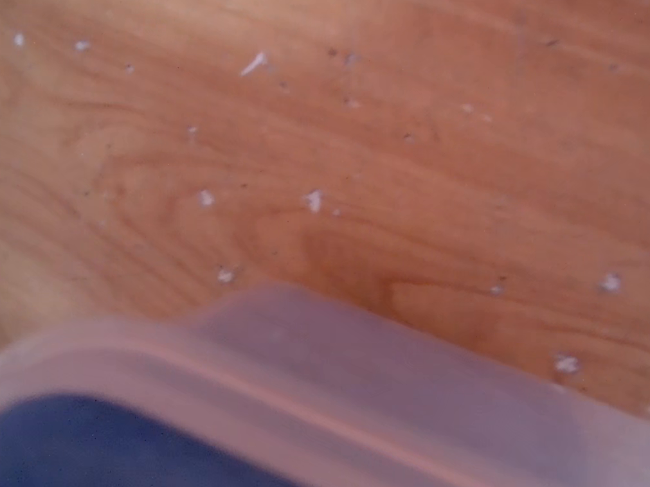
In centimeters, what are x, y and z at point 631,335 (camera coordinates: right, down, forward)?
(6.3, 1.8, 8.7)

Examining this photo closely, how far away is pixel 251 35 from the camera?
3.98 inches

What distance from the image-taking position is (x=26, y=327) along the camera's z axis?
0.121 m

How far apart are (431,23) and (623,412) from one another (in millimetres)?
87

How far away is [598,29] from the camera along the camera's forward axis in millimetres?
85

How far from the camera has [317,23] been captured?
97 mm

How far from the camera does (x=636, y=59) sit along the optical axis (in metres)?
0.084

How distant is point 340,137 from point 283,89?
0.055 feet

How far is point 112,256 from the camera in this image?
114 mm

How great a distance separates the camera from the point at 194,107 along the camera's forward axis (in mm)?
105

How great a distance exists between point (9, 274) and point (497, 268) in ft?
0.417

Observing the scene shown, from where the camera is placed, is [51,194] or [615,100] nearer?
[615,100]

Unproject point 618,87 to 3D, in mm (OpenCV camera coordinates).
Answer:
(59, -29, 85)

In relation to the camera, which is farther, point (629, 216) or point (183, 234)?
point (183, 234)

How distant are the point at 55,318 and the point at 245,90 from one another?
77mm

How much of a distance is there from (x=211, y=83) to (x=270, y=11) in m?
0.021

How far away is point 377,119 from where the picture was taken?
0.096 m

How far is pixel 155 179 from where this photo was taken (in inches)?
4.30

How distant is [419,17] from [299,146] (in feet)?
0.120

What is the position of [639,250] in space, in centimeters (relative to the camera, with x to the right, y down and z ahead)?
(6.4, 0.1, 8.6)

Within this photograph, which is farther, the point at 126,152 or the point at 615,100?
the point at 126,152
